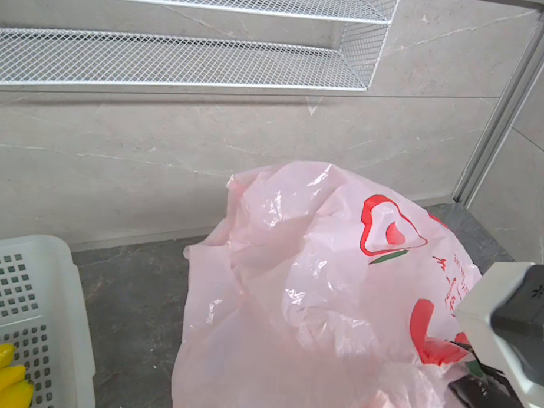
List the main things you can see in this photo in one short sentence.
There is a pink plastic bag with red markings, a white perforated basket holding something yellow, a white wire mesh rack, and part of a gripper.

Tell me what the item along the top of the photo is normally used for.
Holding or storing small items.

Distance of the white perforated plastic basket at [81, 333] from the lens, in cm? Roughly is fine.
Around 42cm

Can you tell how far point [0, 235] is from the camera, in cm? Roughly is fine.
Around 64cm

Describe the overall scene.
A crumpled pink plastic bag with red and green printing sits on a dark grey surface in front of a light grey tiled wall. A white mesh rack is above it, and a pale basket with yellow items is at the lower left. Part of a white and black gripper shows at the lower right.

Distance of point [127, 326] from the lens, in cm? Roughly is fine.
Around 55cm

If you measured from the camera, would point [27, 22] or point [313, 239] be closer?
Point [313, 239]

